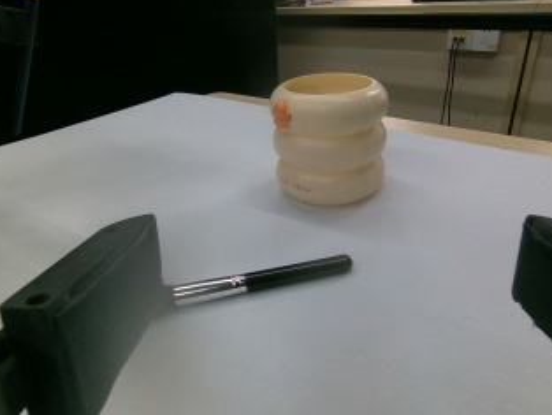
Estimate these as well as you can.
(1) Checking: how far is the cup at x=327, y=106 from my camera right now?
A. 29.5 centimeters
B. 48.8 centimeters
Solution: A
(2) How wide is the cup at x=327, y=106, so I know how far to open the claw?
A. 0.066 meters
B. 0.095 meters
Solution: B
